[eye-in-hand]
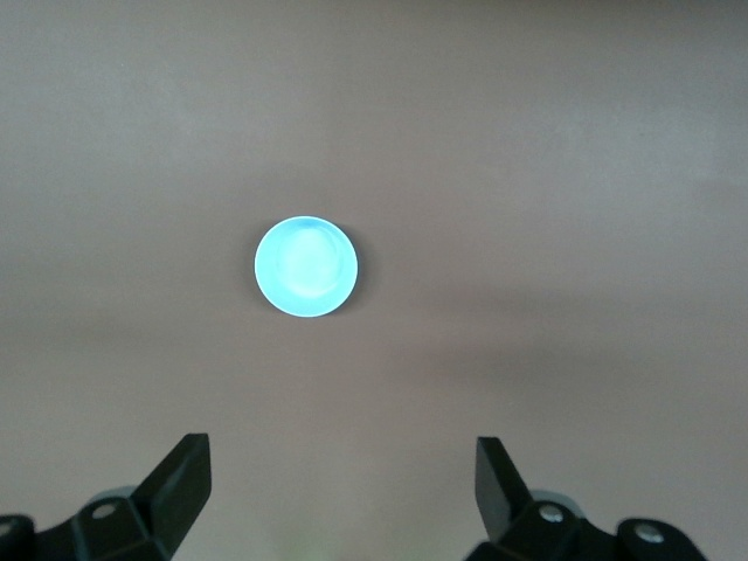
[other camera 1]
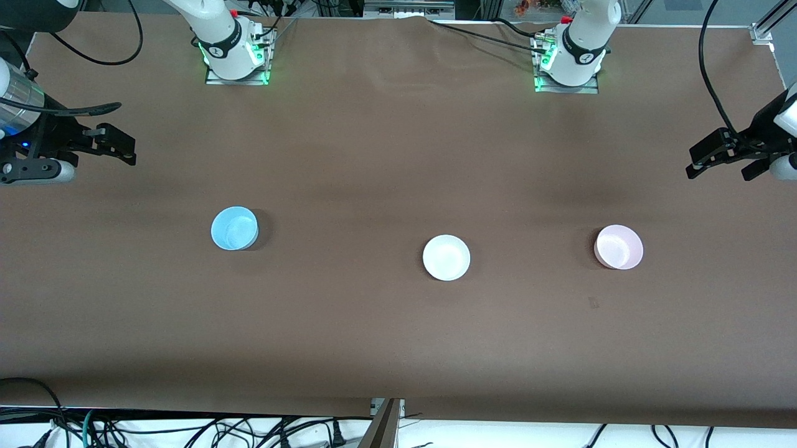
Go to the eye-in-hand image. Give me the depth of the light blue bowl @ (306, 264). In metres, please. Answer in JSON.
{"result_m": 0.57}
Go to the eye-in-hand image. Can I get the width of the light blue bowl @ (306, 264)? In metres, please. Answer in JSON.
{"result_m": 0.12}
